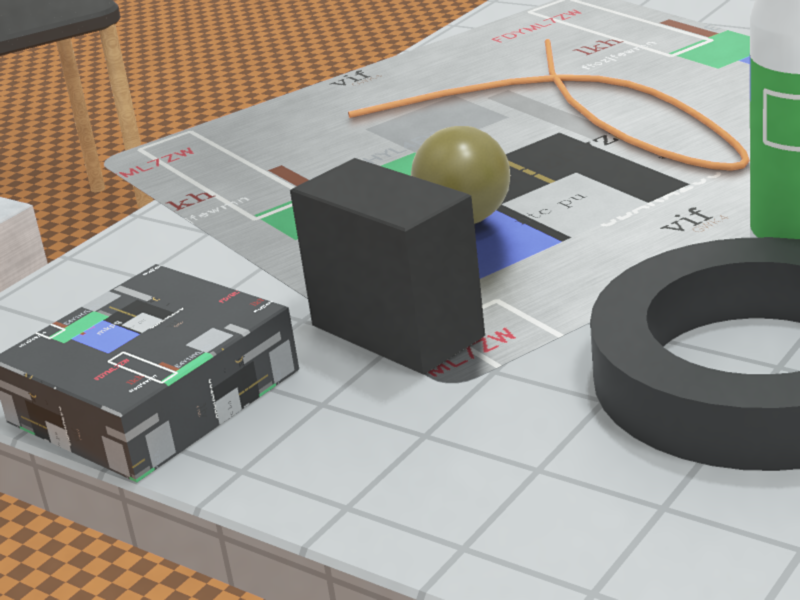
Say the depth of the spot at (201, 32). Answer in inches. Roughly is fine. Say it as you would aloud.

One hundred forty-five inches.

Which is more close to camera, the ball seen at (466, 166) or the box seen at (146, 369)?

The box.

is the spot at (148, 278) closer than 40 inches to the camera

Yes.

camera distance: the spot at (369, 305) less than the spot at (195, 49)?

Yes.

